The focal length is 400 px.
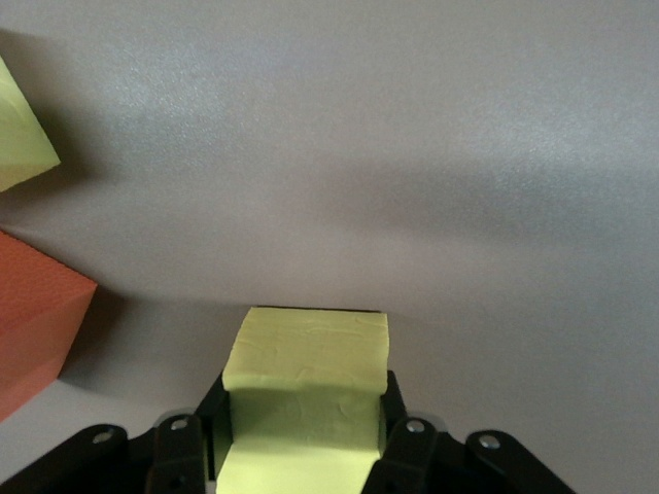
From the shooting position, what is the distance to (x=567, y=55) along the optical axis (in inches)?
6.36

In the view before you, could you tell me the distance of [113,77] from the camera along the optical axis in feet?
0.555

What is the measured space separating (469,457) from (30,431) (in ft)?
0.764

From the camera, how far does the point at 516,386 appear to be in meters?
0.200

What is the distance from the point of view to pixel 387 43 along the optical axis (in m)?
0.163

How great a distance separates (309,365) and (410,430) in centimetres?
3.9

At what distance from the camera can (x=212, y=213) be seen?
183 mm

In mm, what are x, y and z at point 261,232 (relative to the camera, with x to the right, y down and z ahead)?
(-33, -9, 184)

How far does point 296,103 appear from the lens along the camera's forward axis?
170 mm

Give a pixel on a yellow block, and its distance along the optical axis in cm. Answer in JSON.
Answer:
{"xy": [306, 375], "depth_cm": 13.2}

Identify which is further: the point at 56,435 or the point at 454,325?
the point at 56,435

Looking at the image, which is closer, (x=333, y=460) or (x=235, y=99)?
(x=333, y=460)

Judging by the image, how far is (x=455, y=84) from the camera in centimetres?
16.6

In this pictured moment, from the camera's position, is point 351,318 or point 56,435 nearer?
point 351,318

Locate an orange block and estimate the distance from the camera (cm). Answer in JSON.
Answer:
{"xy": [32, 329], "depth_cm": 15.7}

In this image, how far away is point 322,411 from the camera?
0.433 feet

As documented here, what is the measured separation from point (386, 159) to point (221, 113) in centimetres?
7.4

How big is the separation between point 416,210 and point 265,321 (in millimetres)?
82

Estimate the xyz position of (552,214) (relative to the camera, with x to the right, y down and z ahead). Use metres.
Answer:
(0.099, -0.017, 0.178)
